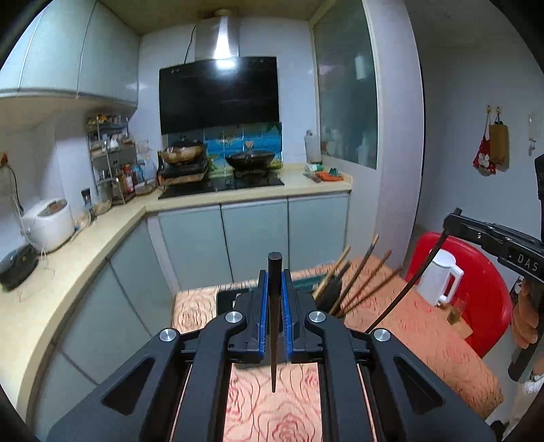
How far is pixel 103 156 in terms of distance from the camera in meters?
0.946

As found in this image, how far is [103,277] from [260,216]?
0.842m

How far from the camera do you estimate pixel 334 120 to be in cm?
124.0

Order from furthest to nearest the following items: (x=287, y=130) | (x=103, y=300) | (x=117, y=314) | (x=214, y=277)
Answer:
1. (x=287, y=130)
2. (x=214, y=277)
3. (x=117, y=314)
4. (x=103, y=300)

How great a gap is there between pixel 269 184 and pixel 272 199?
0.398ft

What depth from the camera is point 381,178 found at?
2.869ft

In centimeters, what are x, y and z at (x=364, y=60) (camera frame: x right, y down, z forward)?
(47.1, -84.0, 73.7)

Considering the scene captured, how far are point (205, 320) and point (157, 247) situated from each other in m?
0.843

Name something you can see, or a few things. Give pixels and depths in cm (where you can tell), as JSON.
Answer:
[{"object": "dark chopstick", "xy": [274, 326]}, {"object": "rose-patterned tablecloth", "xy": [272, 415]}, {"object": "white kettle", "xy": [440, 279], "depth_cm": 61.3}]

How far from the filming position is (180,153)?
42.70 inches

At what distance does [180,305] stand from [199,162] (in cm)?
93.2

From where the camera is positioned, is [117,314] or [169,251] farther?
[169,251]

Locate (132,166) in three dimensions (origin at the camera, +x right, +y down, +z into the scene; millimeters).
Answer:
(-1020, -433, 1242)

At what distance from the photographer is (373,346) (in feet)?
0.198

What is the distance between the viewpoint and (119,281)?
2.221 feet

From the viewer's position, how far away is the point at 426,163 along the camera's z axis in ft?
5.864

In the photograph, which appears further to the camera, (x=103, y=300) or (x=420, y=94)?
(x=420, y=94)

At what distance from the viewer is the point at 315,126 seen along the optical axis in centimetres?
151.6
